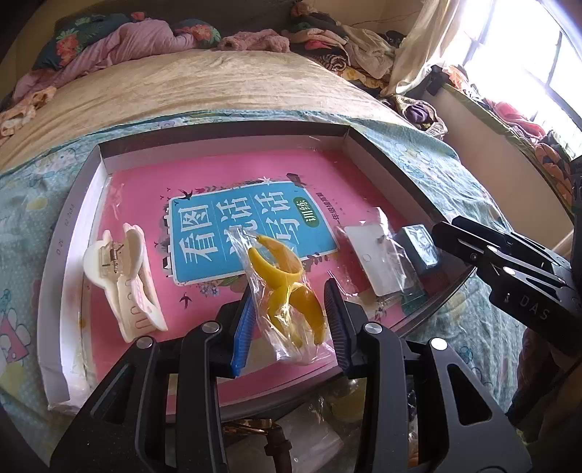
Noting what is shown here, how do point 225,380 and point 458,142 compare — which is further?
point 458,142

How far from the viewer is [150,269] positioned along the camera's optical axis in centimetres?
12.4

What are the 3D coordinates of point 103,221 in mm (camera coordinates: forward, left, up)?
(137, 154, 9)

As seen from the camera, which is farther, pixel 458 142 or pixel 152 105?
pixel 458 142

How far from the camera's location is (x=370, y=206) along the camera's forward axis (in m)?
0.211

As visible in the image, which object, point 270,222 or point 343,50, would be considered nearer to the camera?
point 270,222

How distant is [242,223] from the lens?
0.162 m

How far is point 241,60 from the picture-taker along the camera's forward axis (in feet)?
2.188

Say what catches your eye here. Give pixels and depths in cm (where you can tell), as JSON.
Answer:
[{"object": "bagged yellow earrings", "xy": [282, 280], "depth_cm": 10.1}, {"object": "shallow box", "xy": [75, 218]}, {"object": "pink book", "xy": [226, 189], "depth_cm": 18.6}]

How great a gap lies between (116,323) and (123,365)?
0.069 meters

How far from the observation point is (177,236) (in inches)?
5.70

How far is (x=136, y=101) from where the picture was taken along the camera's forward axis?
0.300 meters

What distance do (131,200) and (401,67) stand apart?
1.766 metres

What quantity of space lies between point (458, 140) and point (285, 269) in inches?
70.66

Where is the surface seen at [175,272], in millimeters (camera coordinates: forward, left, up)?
(126, 73, -25)

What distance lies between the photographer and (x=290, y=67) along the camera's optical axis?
0.686m

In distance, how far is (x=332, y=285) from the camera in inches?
4.25
